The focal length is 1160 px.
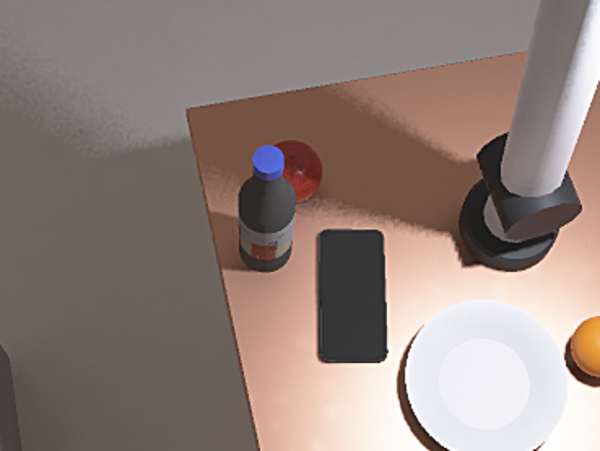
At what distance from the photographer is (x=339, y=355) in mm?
1291

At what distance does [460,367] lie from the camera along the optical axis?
4.248ft

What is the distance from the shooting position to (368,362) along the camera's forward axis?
1.293 m

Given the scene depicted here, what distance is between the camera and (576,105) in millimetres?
1011

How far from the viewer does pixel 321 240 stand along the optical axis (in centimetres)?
134.4

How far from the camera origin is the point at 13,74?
2349 millimetres

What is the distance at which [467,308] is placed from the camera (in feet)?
4.278

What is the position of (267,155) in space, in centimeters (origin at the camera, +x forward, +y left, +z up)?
(113.5, 3.1, 6.8)

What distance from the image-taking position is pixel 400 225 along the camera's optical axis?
53.69 inches

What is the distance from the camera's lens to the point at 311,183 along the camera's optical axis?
1.324 meters

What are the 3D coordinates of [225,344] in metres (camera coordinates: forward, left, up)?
(2.149, 0.134, -0.216)
